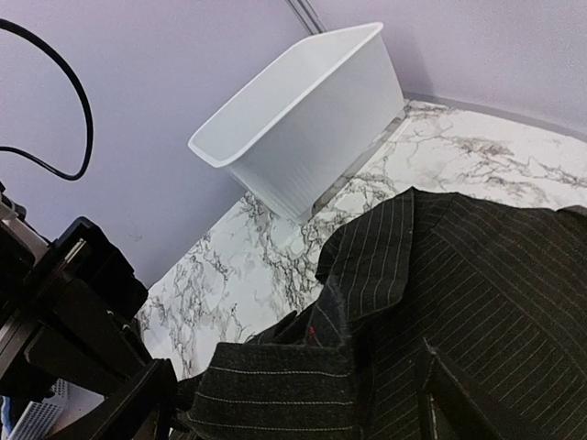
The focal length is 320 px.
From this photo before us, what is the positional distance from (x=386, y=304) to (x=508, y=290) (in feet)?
0.405

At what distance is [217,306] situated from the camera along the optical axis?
0.492 meters

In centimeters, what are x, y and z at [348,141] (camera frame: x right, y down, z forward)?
(9.4, -11.5, 46.3)

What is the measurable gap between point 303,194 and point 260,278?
143 mm

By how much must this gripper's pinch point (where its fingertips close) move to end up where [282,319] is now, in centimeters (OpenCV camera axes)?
(-0.5, 7.6, 28.9)

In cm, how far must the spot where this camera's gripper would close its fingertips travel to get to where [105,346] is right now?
8.1

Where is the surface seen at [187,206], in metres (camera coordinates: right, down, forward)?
(-0.226, -0.025, 0.704)

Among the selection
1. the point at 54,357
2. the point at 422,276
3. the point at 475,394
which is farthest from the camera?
the point at 422,276

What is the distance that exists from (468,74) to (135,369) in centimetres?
54.6

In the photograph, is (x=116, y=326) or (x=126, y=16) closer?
(x=116, y=326)

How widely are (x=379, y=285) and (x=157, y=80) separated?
0.563 m

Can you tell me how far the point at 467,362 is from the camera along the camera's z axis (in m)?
0.230

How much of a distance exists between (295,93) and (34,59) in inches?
21.75

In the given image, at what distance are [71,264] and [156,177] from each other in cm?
55.6

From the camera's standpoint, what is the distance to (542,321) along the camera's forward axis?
0.663 ft

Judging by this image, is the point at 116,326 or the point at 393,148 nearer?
the point at 116,326

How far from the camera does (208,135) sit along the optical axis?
60.1cm

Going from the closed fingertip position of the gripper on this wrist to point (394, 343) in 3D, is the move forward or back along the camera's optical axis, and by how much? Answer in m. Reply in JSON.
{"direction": "forward", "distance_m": 0.193}

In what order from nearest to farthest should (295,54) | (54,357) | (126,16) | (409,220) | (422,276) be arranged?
1. (54,357)
2. (422,276)
3. (409,220)
4. (126,16)
5. (295,54)

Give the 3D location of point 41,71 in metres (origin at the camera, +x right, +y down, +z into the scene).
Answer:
(-0.461, -0.275, 0.428)

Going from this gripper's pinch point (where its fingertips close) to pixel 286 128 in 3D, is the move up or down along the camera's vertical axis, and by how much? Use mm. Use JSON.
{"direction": "up", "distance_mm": 165}

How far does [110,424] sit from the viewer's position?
5.3cm

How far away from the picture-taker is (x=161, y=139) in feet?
2.037

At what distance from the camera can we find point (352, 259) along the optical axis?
0.358 m

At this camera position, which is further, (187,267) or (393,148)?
(187,267)

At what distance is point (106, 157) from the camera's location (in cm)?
58.0

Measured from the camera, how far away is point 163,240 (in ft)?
2.328
